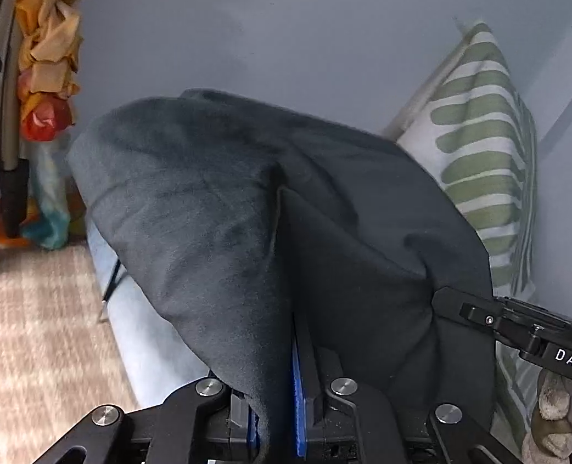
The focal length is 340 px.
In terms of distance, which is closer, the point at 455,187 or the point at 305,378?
the point at 305,378

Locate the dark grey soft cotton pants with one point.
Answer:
[238,210]

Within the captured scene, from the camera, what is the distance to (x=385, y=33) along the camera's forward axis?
340 millimetres

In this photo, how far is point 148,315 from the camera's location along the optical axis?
0.662ft

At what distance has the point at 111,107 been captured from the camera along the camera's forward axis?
237 mm

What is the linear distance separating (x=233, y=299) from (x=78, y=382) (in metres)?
0.160

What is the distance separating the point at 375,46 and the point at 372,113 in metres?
0.118

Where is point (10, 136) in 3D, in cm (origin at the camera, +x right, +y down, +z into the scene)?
(-17.0, -6.0, 15.2)

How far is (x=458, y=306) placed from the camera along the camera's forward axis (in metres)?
0.179

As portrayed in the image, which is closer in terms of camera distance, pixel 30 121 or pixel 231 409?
pixel 231 409

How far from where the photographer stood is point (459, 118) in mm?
434

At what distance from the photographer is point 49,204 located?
20.1 cm

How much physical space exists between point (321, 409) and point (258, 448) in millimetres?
18

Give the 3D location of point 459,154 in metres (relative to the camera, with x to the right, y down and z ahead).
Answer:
(0.260, -0.115, 0.451)

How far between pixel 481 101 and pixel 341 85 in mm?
235

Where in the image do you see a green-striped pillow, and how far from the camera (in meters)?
(486, 156), 0.433 meters

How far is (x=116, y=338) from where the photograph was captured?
198 millimetres

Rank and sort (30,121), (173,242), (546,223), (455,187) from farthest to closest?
(546,223) → (455,187) → (30,121) → (173,242)

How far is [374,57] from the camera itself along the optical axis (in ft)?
1.194
